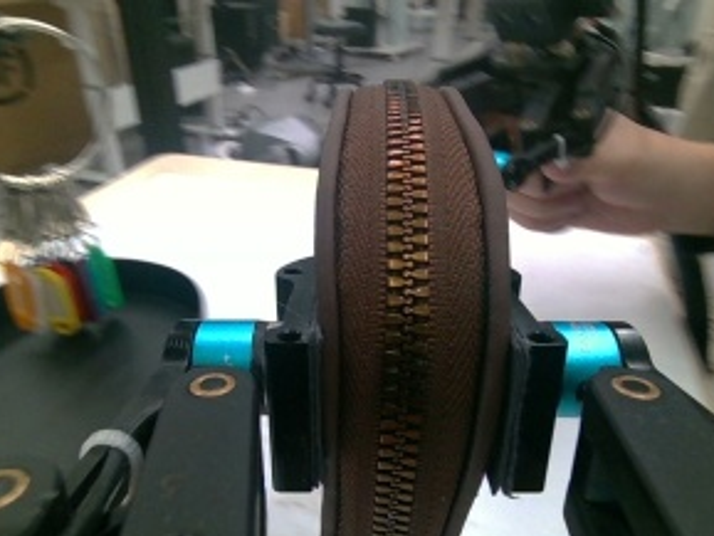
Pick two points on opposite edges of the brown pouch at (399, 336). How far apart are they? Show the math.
Actual size ≈ 2.6 cm
Endpoints: (323, 338), (508, 335)
Size in the image = √((508 − 323)² + (338 − 335)²) = 185 px
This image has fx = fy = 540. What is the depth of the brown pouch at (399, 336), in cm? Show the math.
Depth = focal length × actual size ÷ size in the image = 540 × 2.6 ÷ 185 = 7.6 cm
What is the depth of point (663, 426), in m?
0.06
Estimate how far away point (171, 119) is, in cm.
131.8
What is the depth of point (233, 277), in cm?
41.7
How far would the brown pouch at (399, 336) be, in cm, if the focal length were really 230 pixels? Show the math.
Depth = focal length × actual size ÷ size in the image = 230 × 2.6 ÷ 185 = 3.2 cm
